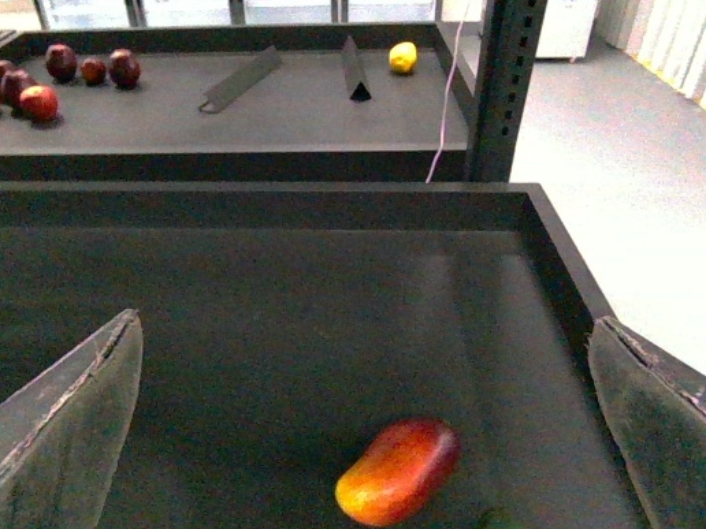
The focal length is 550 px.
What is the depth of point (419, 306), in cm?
69.5
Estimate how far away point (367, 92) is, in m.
1.212
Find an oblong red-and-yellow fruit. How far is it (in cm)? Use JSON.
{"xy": [398, 472], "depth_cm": 45.4}
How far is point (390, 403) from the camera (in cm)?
56.6
